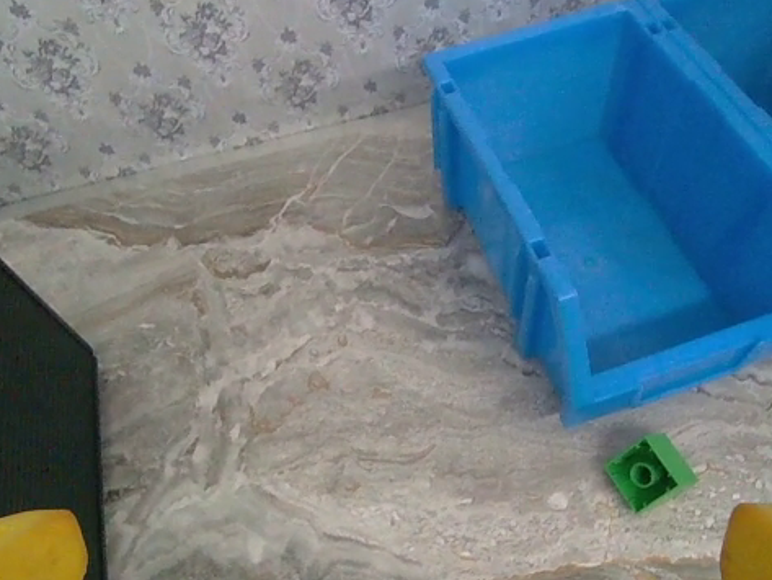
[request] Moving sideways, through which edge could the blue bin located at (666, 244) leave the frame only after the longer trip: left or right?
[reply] left
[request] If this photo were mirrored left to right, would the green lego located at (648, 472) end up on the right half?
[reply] no
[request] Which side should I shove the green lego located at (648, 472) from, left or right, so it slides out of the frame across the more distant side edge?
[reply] right
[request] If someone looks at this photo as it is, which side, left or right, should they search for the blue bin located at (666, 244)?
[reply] right
